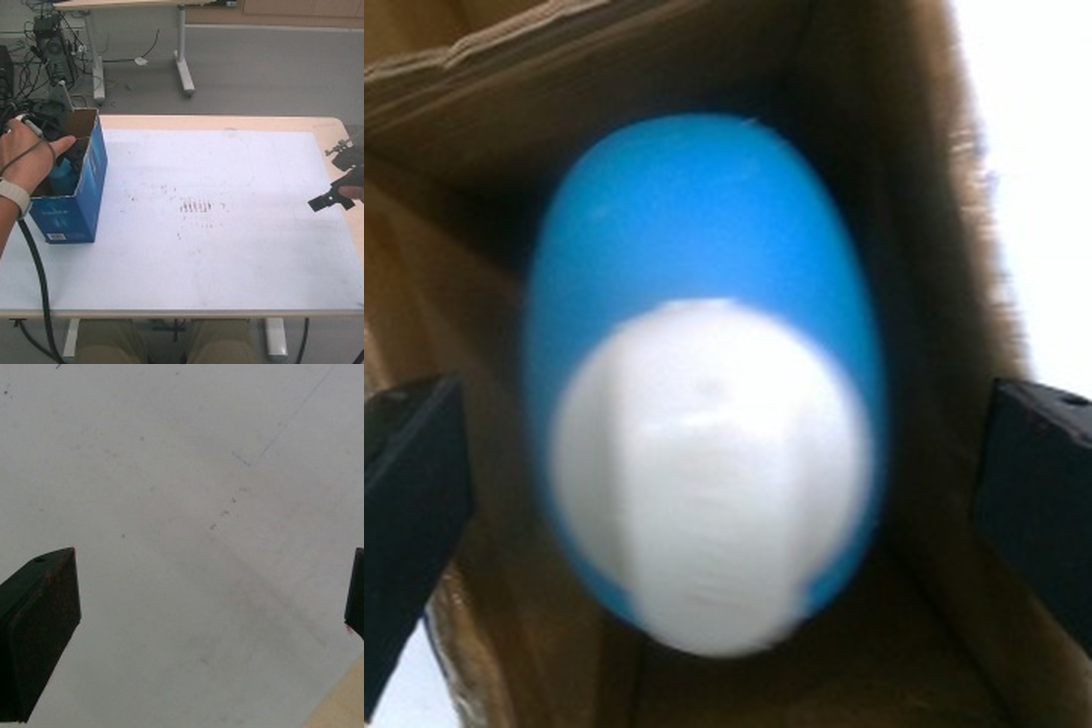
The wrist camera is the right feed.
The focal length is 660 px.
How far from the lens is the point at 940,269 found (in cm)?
13.2

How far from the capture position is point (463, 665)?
0.325 ft

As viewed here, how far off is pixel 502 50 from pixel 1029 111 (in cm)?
19.8

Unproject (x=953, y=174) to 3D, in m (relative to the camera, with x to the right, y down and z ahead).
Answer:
(0.038, -0.032, 0.118)

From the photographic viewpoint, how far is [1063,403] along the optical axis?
0.090 meters

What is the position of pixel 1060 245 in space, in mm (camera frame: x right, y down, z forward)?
(118, -43, 251)

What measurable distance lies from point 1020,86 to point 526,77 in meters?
0.188

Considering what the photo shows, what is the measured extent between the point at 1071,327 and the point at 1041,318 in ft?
0.037

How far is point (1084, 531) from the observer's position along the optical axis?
8.1 cm

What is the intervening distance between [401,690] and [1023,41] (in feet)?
1.158

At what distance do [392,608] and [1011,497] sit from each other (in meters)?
0.080

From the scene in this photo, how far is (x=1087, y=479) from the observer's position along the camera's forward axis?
0.080 m

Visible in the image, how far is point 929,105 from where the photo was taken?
0.120 meters

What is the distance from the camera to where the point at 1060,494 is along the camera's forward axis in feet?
0.278

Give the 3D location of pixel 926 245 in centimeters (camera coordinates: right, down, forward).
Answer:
(3.8, -2.3, 13.5)

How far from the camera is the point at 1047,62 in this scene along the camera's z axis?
247 mm

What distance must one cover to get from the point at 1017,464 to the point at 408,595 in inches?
3.13

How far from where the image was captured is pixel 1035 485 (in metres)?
0.089
